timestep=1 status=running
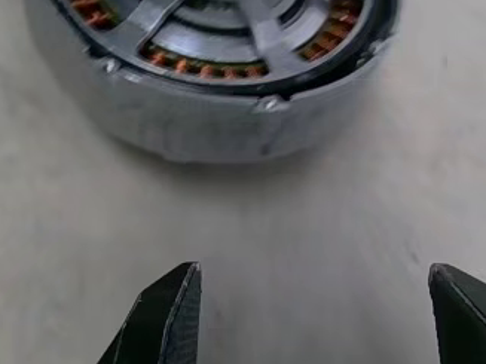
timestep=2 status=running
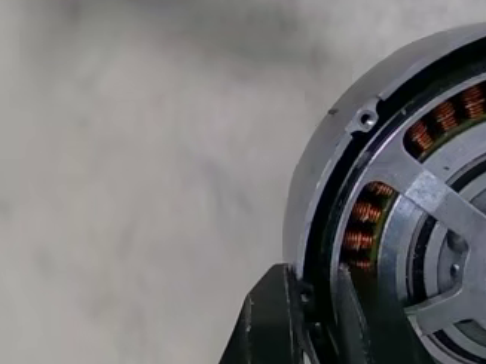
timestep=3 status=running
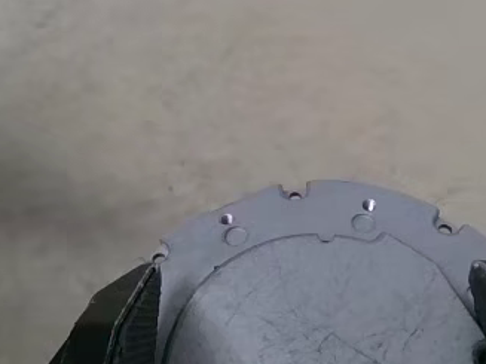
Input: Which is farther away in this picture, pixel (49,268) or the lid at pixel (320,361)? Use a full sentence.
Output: In this photo, of pixel (49,268) and the lid at pixel (320,361), the more distant one is pixel (49,268).
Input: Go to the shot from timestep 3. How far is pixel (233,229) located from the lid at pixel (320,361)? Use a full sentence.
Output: As the crow flies, pixel (233,229) to the lid at pixel (320,361) is 3.2 centimeters.
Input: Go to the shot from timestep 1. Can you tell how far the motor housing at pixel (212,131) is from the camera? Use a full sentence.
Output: The motor housing at pixel (212,131) appears at a camera distance of 13.7 centimeters.
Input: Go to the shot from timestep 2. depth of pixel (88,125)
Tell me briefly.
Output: The camera is separated from pixel (88,125) by 15.7 centimeters.
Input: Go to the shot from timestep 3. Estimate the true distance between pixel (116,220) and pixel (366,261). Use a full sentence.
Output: The real-world distance between pixel (116,220) and pixel (366,261) is approximately 8.1 centimeters.
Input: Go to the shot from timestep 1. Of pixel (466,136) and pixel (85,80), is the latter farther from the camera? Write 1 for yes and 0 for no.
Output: 0
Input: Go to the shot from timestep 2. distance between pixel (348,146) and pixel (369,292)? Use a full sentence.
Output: A string stretched from pixel (348,146) to pixel (369,292) would measure 2.4 centimeters.
